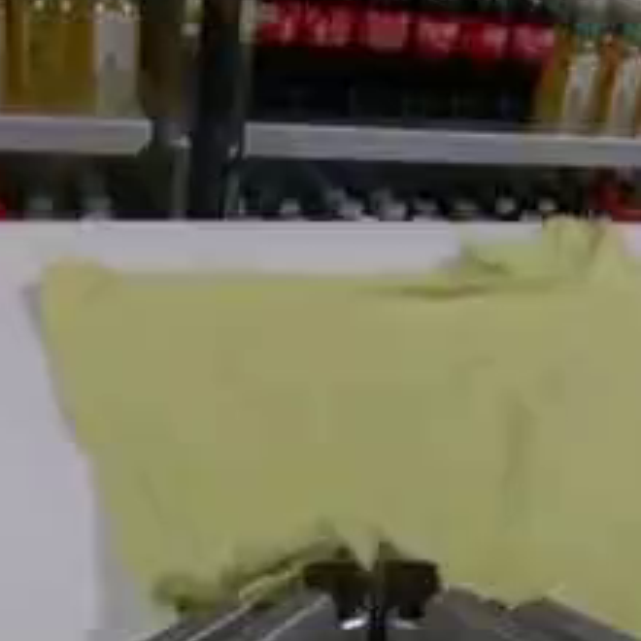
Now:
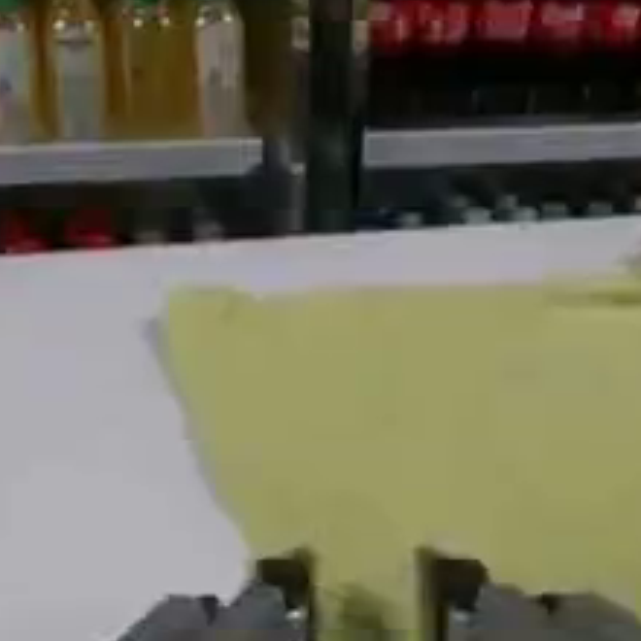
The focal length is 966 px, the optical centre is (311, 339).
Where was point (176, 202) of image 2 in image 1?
[67, 174]
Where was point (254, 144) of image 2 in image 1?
[145, 126]
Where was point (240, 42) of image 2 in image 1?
[136, 29]
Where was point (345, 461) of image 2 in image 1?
[180, 412]
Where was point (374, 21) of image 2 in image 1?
[262, 21]
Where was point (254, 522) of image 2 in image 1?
[101, 454]
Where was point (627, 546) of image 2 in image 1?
[388, 484]
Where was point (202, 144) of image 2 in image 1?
[95, 122]
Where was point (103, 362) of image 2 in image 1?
out of view
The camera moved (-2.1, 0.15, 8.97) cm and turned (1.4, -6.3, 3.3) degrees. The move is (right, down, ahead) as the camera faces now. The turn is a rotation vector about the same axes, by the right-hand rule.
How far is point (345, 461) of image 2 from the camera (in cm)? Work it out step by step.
Match in image 1: (180, 412)
Lens distortion: small
Without the rotation = (180, 412) rotated by (-1.4, 6.3, -3.3) degrees = (292, 439)
Parallax in x = 292 - 345 = -53 px
Pixels from centre = 292 - 311 = -19 px
Depth = (focal length * move right - pixels from centre * move ahead) / parallax = (966 * (-2.1) - (-19) * 8.97) / (-53) = (-2028.6 - (-170.43)) / (-53) = -1858.17 / (-53) = 35.1 cm
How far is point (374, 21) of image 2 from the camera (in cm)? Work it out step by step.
Match in image 1: (262, 21)
Lens distortion: small
Without the rotation = (262, 21) rotated by (-1.4, 6.3, -3.3) degrees = (351, 47)
Parallax in y = 47 - 21 = 26 px
Pixels from centre = 47 - 339 = -292 px
Depth = (focal length * move down - pixels from centre * move ahead) / parallax = (966 * 0.15 - (-292) * 8.97) / 26 = (144.9 - (-2619.24)) / 26 = 2764.14 / 26 = 106.3 cm
